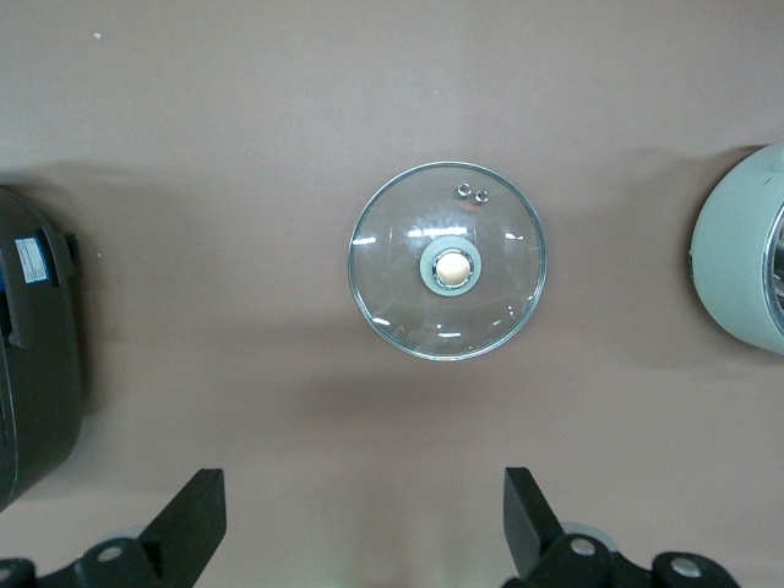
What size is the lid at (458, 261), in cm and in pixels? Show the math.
Actual span ~ 23.7 cm
Endpoints: (348, 261), (545, 261)
Span in pixels = 545 - 348 = 197 px
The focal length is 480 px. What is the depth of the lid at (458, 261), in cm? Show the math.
Depth = focal length * actual span / span in pixels = 480 * 23.7 / 197 = 57.7 cm
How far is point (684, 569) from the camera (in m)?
0.094
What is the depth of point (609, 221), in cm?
56.7
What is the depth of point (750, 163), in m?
0.513
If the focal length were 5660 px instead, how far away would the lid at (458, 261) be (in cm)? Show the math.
Depth = focal length * actual span / span in pixels = 5660 * 23.7 / 197 = 680.9 cm
